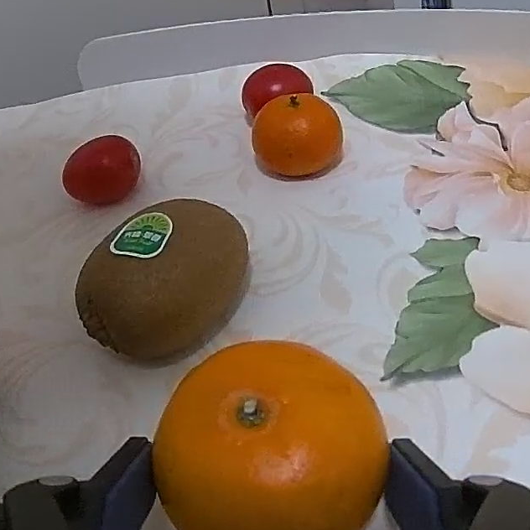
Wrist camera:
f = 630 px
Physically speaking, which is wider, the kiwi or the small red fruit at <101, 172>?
The kiwi.
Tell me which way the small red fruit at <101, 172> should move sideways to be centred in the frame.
Right.
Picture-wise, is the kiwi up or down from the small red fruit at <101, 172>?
Down.
